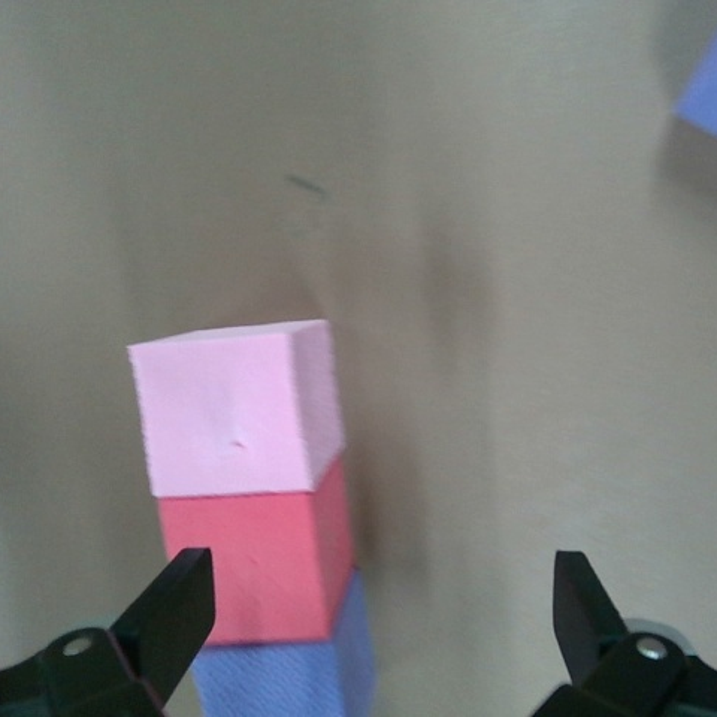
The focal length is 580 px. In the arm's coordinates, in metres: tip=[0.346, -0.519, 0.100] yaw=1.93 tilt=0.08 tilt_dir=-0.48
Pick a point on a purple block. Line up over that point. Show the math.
Purple block: pixel (293, 678)
Spot straight below the gripper: (411, 465)
Offset right in the image ≈ -0.042 m
Offset up in the image ≈ -0.063 m
Image right, in the arm's axes = (cos(yaw), sin(yaw)) = (cos(1.93), sin(1.93)) = (-0.352, 0.936)
Image up, in the arm's axes = (-sin(yaw), cos(yaw)) = (-0.936, -0.352)
Move = offset right × image right + offset up × image up = -0.042 × (-0.352, 0.936) + (-0.063) × (-0.936, -0.352) = (0.074, -0.017) m
Goal = tip + move = (0.346, -0.519) + (0.074, -0.017) = (0.420, -0.536) m
Length of the move = √(0.074² + (-0.017)²) = 0.076 m
Lined up already (within 0.02 m)? 0.076 ≥ 0.02, so no
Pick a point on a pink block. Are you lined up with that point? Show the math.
Pink block: pixel (238, 402)
Spot straight below the gripper: (411, 465)
Offset right in the image ≈ -0.058 m
Offset up in the image ≈ 0.043 m
Image right, in the arm's axes = (cos(yaw), sin(yaw)) = (cos(1.93), sin(1.93)) = (-0.352, 0.936)
Image up, in the arm's axes = (-sin(yaw), cos(yaw)) = (-0.936, -0.352)
Move = offset right × image right + offset up × image up = -0.058 × (-0.352, 0.936) + 0.043 × (-0.936, -0.352) = (-0.020, -0.069) m
Goal = tip + move = (0.346, -0.519) + (-0.020, -0.069) = (0.326, -0.588) m
Length of the move = √((-0.020)² + (-0.069)²) = 0.072 m
Lined up (within 0.02 m)? 0.072 ≥ 0.02, so no
